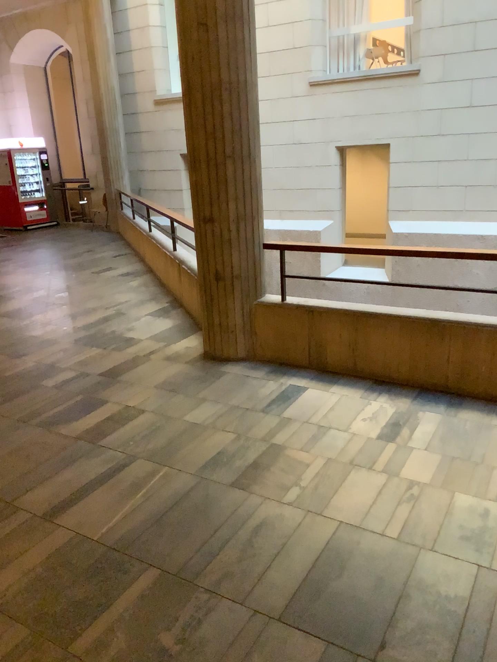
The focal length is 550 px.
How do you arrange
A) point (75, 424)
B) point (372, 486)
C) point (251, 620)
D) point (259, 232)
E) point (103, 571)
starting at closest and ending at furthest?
point (251, 620), point (103, 571), point (372, 486), point (75, 424), point (259, 232)

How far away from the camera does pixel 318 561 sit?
2.20 m

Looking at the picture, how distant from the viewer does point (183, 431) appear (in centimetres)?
329

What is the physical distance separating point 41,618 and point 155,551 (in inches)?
19.3

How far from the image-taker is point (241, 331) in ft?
14.0

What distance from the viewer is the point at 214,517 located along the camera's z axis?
8.20ft

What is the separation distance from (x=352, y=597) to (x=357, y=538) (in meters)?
0.32

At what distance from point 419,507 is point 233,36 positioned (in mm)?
3074

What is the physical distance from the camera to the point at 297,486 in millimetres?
2697

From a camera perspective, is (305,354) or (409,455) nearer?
(409,455)

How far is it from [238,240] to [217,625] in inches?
108

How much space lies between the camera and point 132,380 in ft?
13.2

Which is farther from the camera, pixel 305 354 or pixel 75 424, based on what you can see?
pixel 305 354

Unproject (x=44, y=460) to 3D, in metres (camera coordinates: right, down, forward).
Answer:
(-1.12, 0.75, 3.03)

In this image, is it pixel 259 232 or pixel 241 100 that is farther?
pixel 259 232

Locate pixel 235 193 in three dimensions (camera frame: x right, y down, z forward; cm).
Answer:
(-9, -94, 399)

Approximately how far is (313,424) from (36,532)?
5.30ft

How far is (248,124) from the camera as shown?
3.93 meters

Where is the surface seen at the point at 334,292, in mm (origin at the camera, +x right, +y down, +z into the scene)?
(668, -243, 4238)

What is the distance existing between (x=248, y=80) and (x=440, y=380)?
7.99ft

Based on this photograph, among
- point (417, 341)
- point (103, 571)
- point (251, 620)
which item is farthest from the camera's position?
point (417, 341)

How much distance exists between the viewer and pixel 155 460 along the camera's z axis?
299 centimetres

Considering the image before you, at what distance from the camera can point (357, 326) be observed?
3.85 metres
